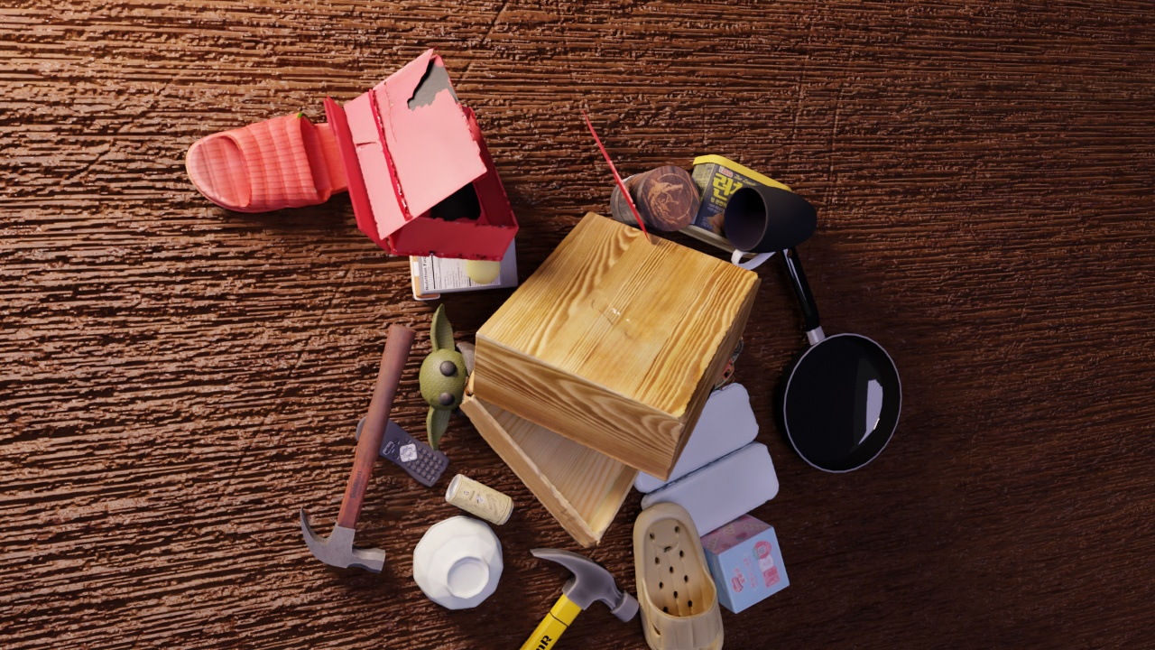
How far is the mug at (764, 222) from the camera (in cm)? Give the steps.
Opposite edges: (722, 226), (815, 226)
Real size parallel to the image plane ~ 12.0 cm
Size in the image = 815 - 722 = 93 px
Focal length ~ 830 px
Depth = focal length * real size / size in the image = 830 * 12.0 / 93 = 107.1 cm
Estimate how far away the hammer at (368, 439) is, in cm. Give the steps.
Opposite edges: (391, 325), (360, 567)
Real size parallel to the image plane ~ 29.4 cm
Size in the image = sqrt((391 - 360)**2 + (567 - 325)**2) = 244 px
Depth = focal length * real size / size in the image = 830 * 29.4 / 244 = 100.0 cm
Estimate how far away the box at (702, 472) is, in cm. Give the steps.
Opposite edges: (642, 508), (764, 444)
Real size parallel to the image plane ~ 19.3 cm
Size in the image = sqrt((764 - 642)**2 + (508 - 444)**2) = 138 px
Depth = focal length * real size / size in the image = 830 * 19.3 / 138 = 116.1 cm
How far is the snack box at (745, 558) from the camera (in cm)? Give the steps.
Opposite edges: (733, 520), (758, 602)
Real size parallel to the image plane ~ 12.0 cm
Size in the image = sqrt((758 - 733)**2 + (602 - 520)**2) = 86 px
Depth = focal length * real size / size in the image = 830 * 12.0 / 86 = 115.8 cm
